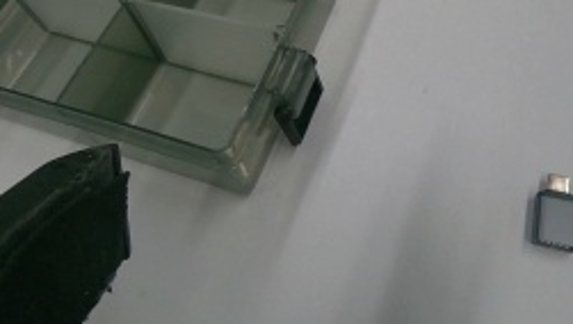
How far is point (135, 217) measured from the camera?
19.6 cm

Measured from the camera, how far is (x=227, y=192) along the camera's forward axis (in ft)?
0.64

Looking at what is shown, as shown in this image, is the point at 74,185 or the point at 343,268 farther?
the point at 343,268

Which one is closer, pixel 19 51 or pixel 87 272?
pixel 87 272

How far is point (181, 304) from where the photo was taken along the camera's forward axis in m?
0.18

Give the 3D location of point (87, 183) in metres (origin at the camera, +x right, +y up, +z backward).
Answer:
(-0.029, -0.003, -0.077)

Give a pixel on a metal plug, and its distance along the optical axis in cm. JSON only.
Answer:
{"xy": [558, 220], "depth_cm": 16.6}

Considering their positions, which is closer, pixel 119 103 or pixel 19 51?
pixel 119 103

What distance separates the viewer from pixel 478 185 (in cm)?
18.1

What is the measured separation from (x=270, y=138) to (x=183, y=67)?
59 millimetres

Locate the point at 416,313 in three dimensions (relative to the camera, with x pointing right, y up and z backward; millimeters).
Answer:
(44, -51, -167)

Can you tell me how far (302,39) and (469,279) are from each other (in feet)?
0.34

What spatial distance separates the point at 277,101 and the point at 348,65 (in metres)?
0.05

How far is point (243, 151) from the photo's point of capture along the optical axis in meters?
0.16

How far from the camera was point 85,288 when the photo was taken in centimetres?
7.6

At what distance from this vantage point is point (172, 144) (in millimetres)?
158

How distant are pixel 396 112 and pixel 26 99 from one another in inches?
5.31

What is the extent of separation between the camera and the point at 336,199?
18.7 centimetres
